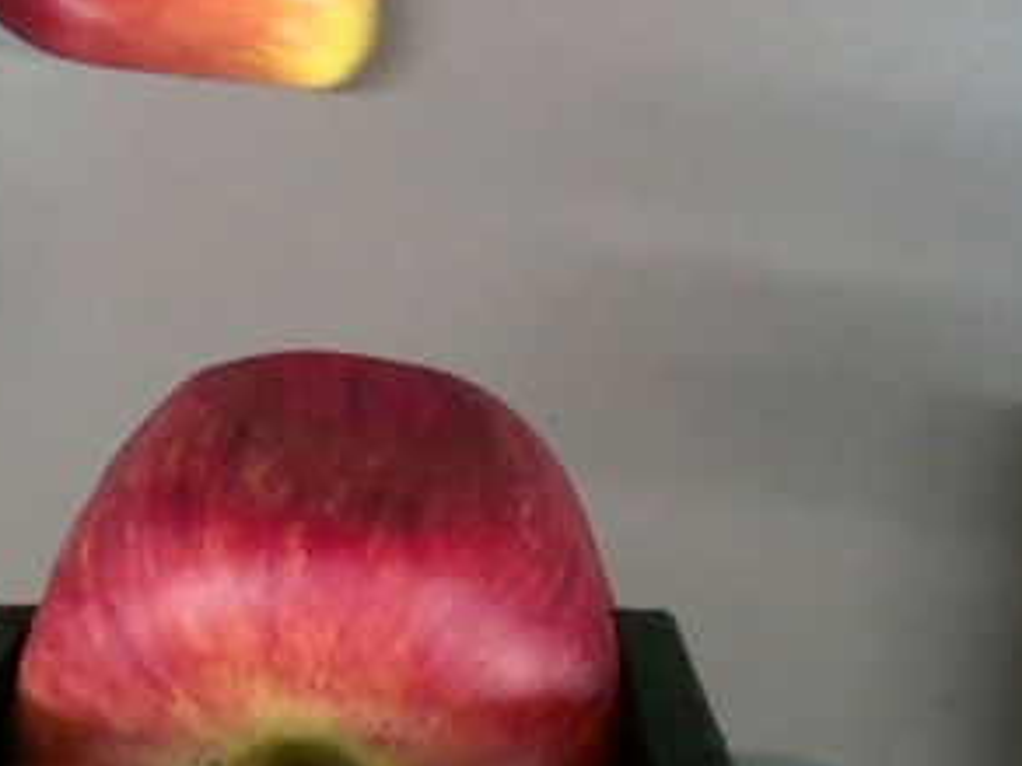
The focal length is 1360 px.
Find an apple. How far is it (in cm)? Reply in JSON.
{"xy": [320, 676], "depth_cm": 13.0}
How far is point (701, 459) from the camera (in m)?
0.423
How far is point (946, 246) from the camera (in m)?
0.413
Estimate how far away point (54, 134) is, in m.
0.407
